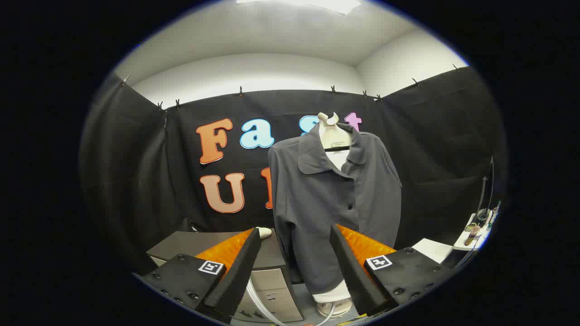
front-most of point (355, 86), point (380, 146): point (380, 146)
the dark grey collared shirt at (333, 199)–point (251, 169) distance (cm): 75.5
viewer distance to point (387, 208) (cm): 43.8
depth reading for the pale mannequin torso (cm): 49.1
